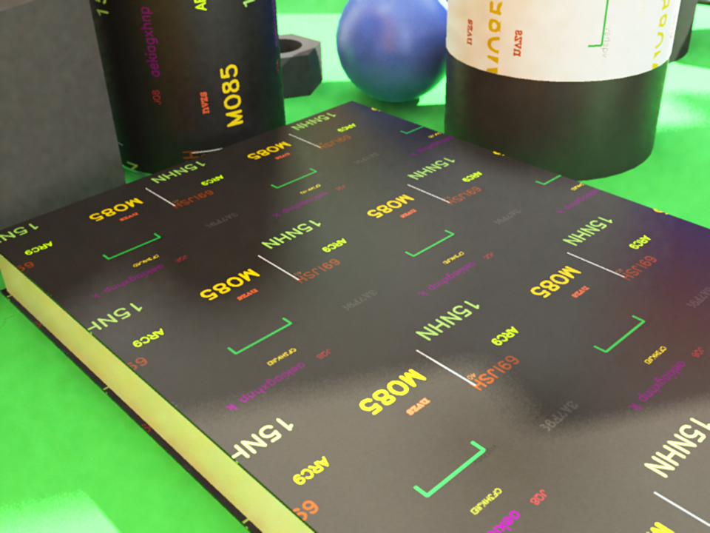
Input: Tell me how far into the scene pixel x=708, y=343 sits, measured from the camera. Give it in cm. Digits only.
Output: 19.2
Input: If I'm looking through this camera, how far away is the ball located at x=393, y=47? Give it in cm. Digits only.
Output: 35.1
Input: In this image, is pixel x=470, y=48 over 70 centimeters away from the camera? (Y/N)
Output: N
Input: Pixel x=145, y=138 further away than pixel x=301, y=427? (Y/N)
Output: Y
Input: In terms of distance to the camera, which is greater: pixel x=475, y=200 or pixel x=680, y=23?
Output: pixel x=680, y=23
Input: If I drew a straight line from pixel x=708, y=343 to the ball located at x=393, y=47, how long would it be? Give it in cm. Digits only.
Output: 20.7
